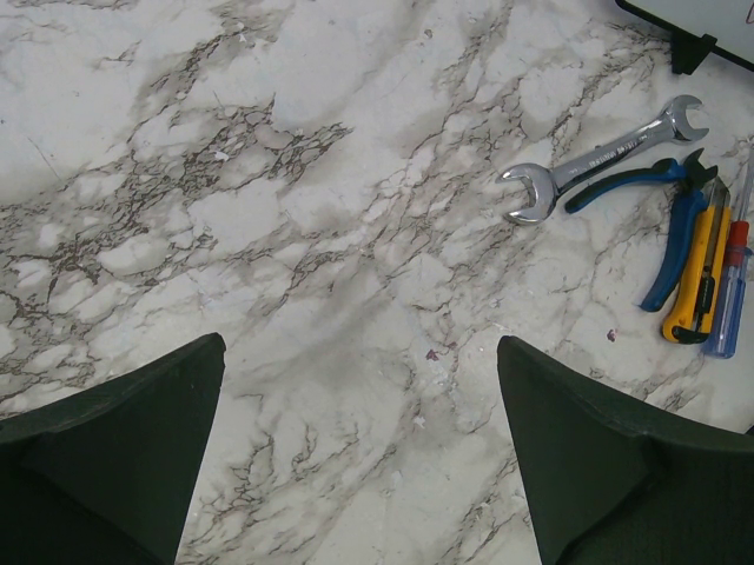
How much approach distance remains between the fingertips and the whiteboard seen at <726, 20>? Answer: 331 mm.
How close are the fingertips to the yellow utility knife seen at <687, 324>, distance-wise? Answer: 332 mm.
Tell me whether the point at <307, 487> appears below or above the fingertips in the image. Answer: Below.
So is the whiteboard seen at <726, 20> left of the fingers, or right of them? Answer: Right.
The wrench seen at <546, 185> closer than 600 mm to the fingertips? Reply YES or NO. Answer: YES.
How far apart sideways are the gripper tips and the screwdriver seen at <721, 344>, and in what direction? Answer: Right 286 mm.
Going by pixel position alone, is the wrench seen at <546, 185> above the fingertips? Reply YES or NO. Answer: YES.
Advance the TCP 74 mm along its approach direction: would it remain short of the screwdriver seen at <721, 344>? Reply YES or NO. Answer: YES.
